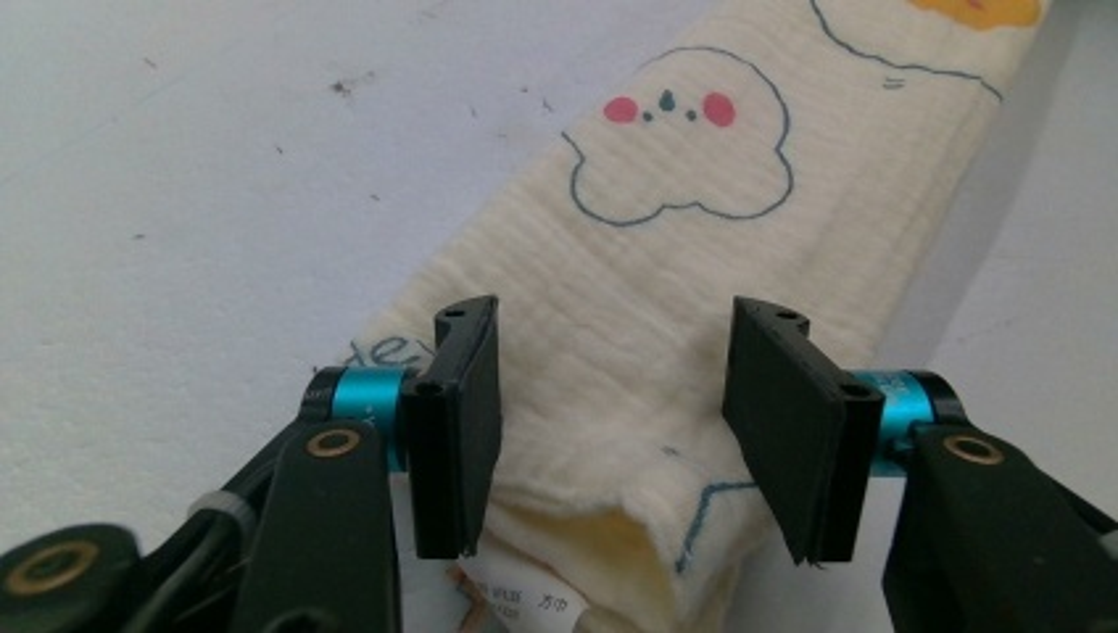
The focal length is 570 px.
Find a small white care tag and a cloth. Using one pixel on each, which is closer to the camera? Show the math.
Small white care tag: at (536, 602), depth ~ 8.2 cm
Cloth: at (750, 178), depth ~ 12.1 cm
Comparison: 8.2 < 12.1
Answer: small white care tag
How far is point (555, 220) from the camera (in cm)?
10.9
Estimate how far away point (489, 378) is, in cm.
8.4
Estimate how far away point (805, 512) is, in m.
0.071
